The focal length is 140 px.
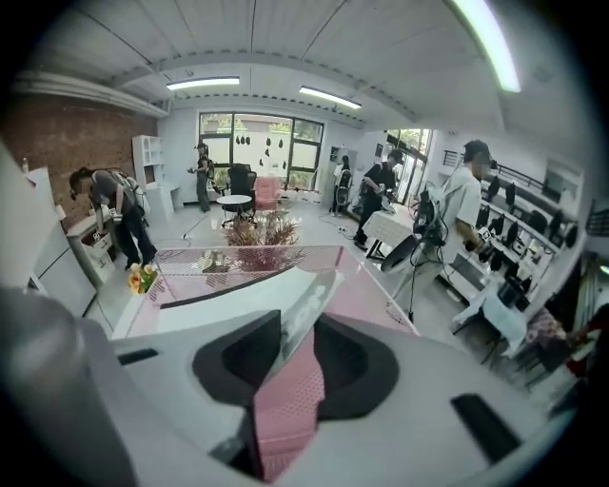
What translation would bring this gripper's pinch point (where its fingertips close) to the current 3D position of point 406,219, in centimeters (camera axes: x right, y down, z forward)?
(168.0, -44.5, 175.9)

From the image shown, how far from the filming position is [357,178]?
4.205 m

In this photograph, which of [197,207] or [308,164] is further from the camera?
[308,164]

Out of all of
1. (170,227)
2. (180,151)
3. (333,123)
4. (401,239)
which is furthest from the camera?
(333,123)

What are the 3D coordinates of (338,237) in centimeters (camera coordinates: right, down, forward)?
(80.3, -14.8, 272.4)

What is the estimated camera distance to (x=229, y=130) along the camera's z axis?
10.306 feet

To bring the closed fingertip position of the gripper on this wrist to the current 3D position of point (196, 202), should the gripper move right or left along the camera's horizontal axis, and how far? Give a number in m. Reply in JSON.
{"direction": "left", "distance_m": 2.898}

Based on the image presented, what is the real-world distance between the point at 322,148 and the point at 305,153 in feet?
1.686

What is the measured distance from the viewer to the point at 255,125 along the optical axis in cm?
325.0

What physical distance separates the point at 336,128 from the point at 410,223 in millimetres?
3670

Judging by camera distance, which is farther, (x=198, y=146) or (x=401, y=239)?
(x=198, y=146)

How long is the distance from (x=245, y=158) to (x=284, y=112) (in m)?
1.676

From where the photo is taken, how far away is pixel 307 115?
325.4 centimetres

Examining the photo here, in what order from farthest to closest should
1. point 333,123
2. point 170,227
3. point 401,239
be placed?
point 333,123 → point 170,227 → point 401,239

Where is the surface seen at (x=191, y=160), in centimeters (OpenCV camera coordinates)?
(-282.9, -228.9, 304.6)

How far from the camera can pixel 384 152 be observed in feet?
13.900

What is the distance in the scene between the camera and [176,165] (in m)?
2.931

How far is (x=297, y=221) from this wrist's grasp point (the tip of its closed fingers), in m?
3.094

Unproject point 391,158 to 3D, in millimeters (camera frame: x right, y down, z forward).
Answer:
(1376, -1260, 1687)

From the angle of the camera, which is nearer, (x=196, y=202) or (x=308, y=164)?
(x=196, y=202)

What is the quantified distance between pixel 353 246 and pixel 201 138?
470.5 cm

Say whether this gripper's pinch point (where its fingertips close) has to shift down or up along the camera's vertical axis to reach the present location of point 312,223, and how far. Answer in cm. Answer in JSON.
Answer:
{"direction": "up", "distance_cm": 54.1}

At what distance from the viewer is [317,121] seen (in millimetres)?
3416

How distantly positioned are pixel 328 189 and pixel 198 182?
3.547m

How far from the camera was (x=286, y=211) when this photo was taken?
213.5cm

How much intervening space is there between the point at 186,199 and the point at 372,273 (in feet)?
15.854

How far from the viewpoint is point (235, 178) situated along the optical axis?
249.3 centimetres
